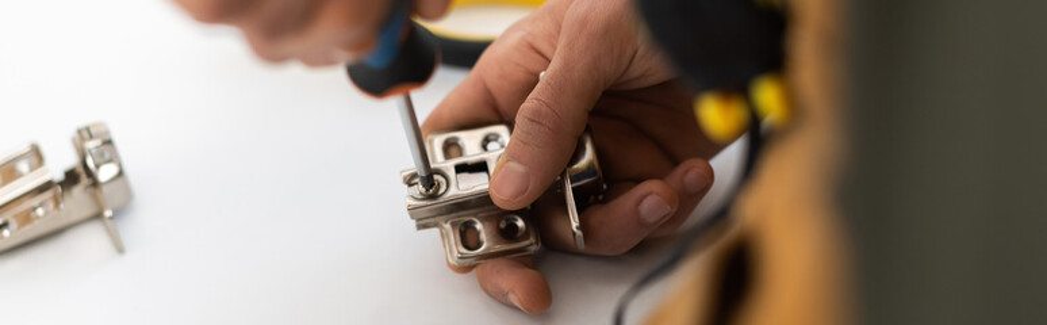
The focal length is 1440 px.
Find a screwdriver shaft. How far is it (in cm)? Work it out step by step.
Position in the image: (415, 141)
Edge pixels: (403, 95), (429, 188)
Size in the image = √((429 − 403)² + (188 − 95)²) = 97 px
Actual size ≈ 3.2 cm
Depth = focal length × actual size ÷ size in the image = 1440 × 3.2 ÷ 97 = 47.5 cm
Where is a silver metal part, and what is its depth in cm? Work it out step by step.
Position in the image: (474, 201)
Edge pixels: (406, 201), (601, 190)
Size in the image = √((601 − 406)² + (201 − 190)²) = 195 px
Actual size ≈ 7.2 cm
Depth = focal length × actual size ÷ size in the image = 1440 × 7.2 ÷ 195 = 53.2 cm
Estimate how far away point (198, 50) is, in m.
0.665
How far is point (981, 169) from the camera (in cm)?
32.4
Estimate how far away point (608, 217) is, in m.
0.529
